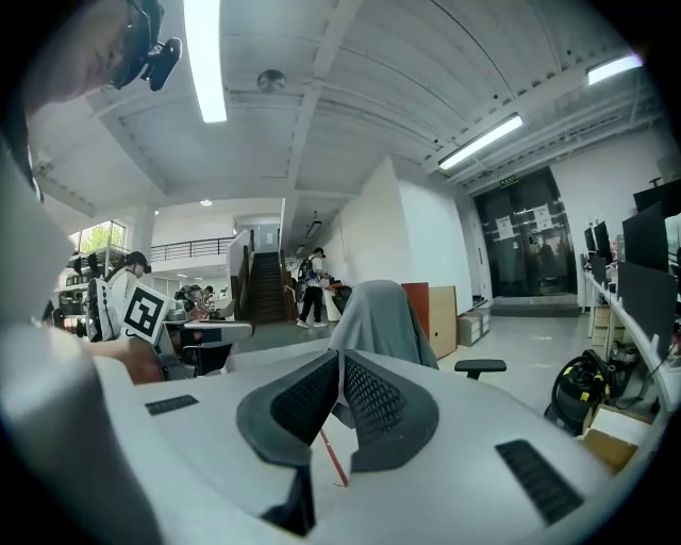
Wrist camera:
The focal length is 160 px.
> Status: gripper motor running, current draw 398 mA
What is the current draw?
398 mA
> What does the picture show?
A fisheye view of a bright indoor workspace, with dark gripper fingers over a white table, a grey cloth draped over a chair, and people and a staircase in the background.
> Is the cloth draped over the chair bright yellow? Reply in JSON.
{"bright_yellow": false, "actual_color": "grey"}
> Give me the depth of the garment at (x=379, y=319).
51 cm
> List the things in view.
Gripper fingers, table, thin red object, draped chair, people, stairs, monitors, ceiling lights, dark doors
